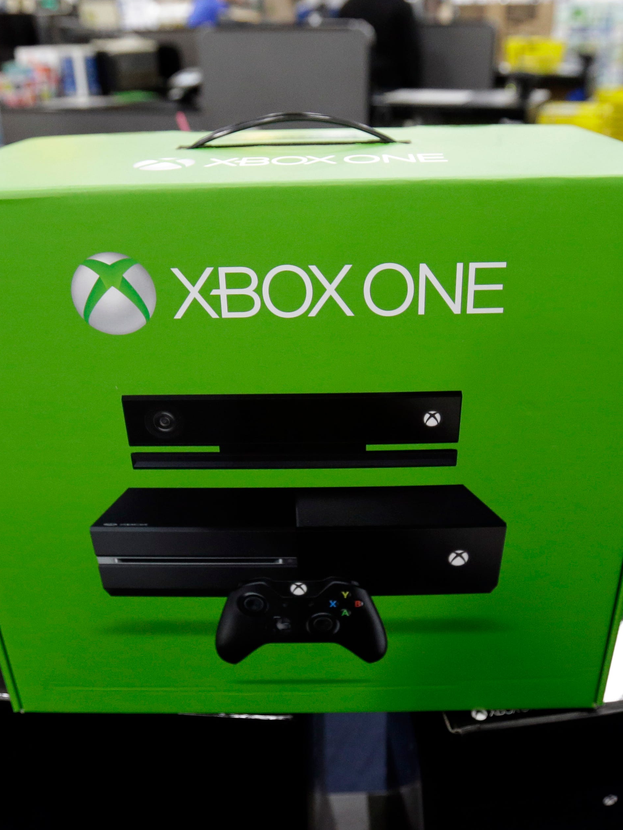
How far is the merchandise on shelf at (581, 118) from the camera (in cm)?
356.4
